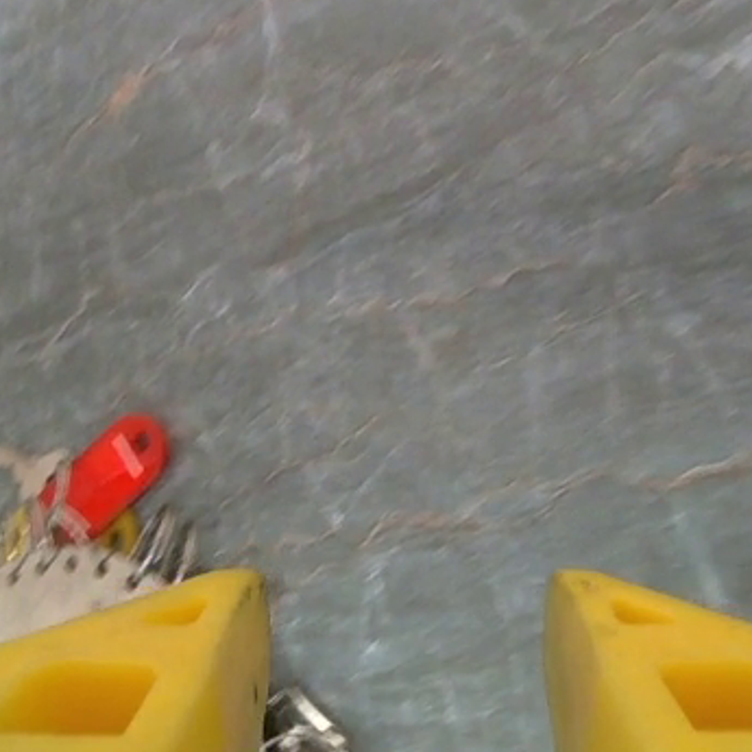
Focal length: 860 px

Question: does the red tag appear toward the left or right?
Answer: left

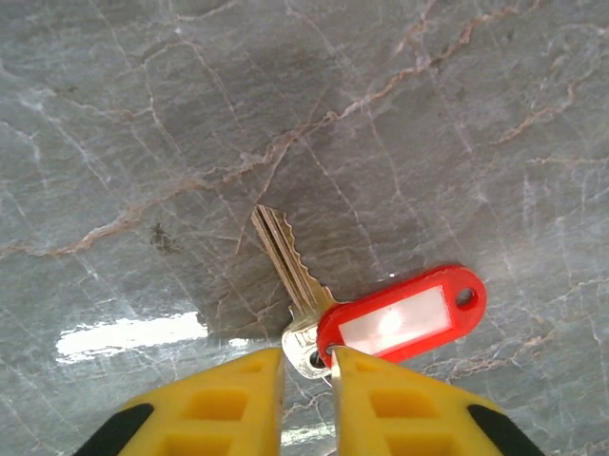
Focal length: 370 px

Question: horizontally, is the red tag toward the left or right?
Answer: right

